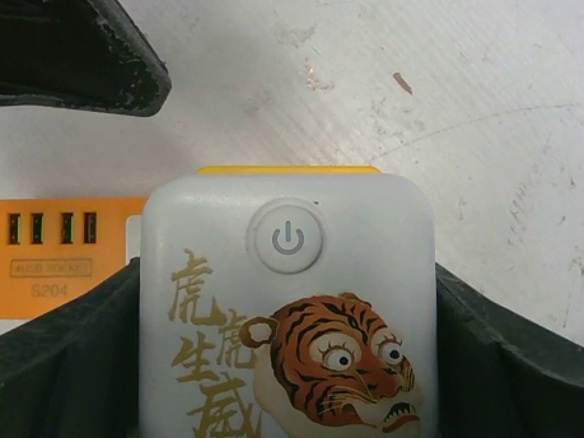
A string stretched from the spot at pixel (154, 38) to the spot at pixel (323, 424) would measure 21.3 cm.
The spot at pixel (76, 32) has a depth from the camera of 10.5 cm.
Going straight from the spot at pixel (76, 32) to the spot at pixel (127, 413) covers 7.5 cm.
